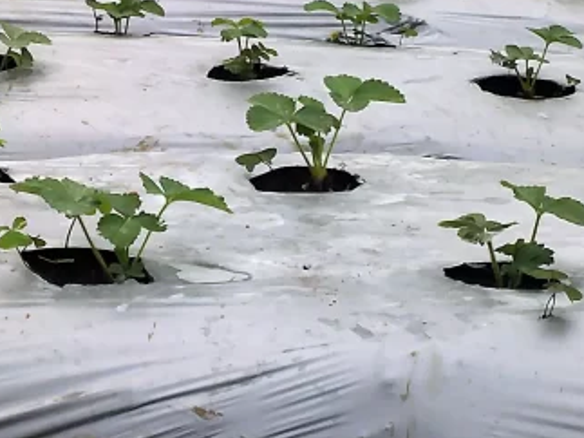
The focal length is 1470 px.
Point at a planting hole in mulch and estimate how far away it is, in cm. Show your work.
Position in the image: (73, 266)
Endpoints: (20, 257), (150, 276)
Size in the image = sqrt((150 - 20)^2 + (276 - 257)^2) = 131 px
Real size: about 9.1 cm
Depth = focal length * real size / size in the image = 1470 * 9.1 / 131 = 102.1 cm
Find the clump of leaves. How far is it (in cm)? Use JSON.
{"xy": [109, 218], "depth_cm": 95.5}
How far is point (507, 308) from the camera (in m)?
0.945
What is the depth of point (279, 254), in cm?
103.1
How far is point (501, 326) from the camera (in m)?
0.923
